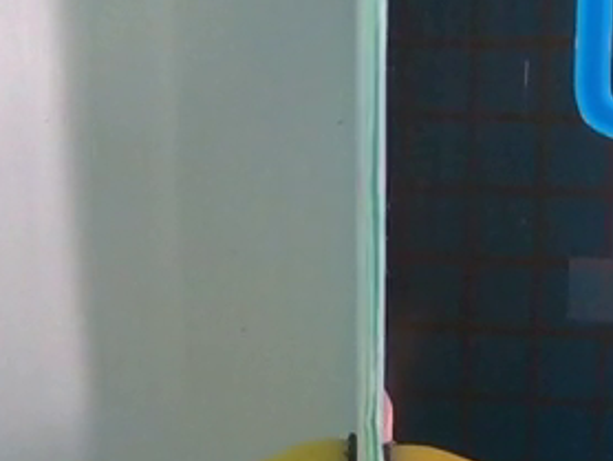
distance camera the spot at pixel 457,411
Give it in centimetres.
46.8 cm, roughly.

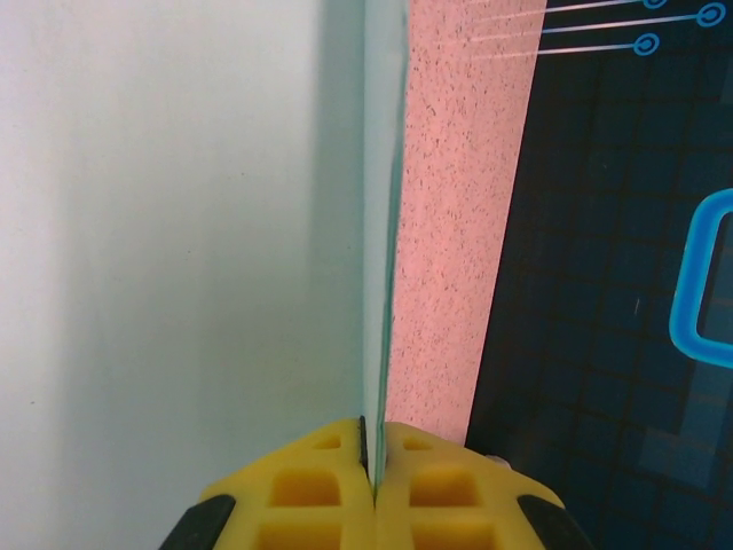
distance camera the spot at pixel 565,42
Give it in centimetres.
39.0 cm, roughly.

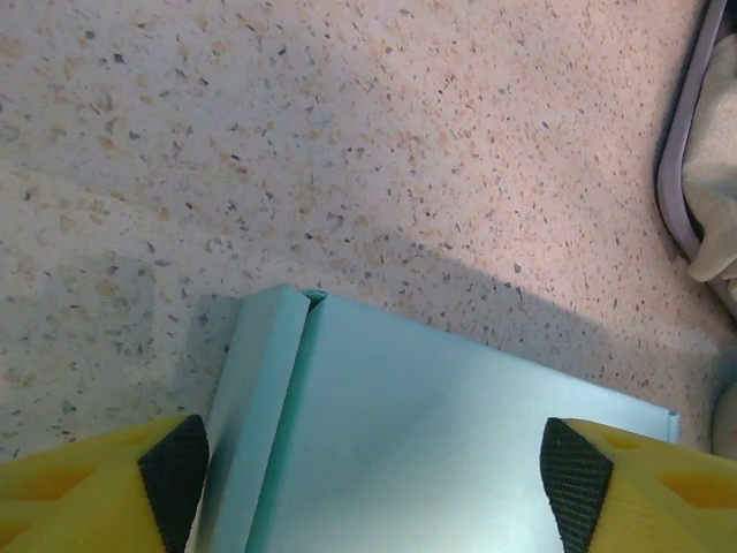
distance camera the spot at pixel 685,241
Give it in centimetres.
23.8 cm, roughly.

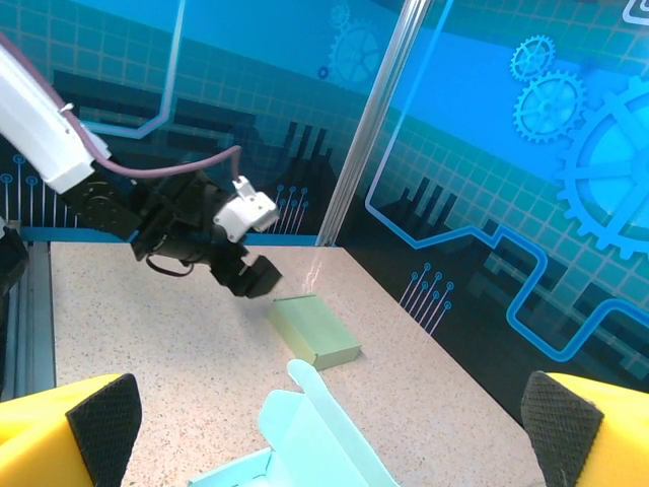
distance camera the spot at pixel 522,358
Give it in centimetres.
73.0 cm, roughly.

